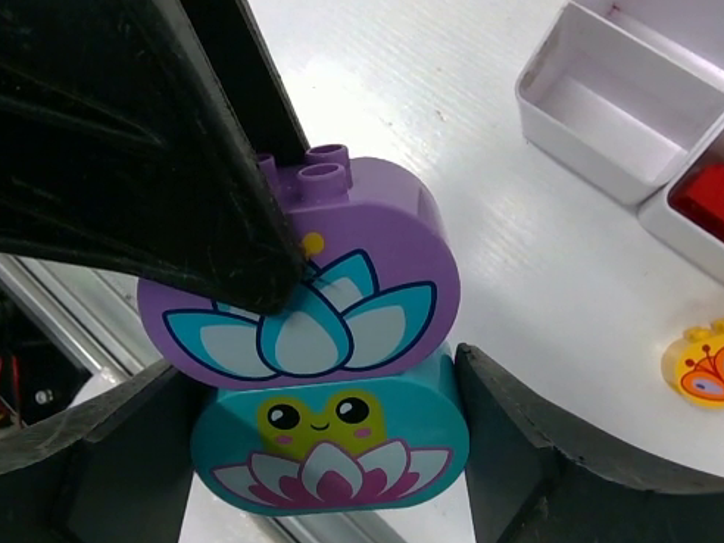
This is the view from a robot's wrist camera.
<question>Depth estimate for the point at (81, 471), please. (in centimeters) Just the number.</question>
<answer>7.9</answer>
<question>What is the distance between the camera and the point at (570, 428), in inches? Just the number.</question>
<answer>3.6</answer>
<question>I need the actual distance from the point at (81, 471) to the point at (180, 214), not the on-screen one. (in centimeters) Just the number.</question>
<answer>3.9</answer>
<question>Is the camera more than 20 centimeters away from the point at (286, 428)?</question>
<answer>Nope</answer>
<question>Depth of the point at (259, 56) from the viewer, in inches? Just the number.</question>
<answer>4.6</answer>
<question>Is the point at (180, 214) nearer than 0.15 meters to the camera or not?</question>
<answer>Yep</answer>
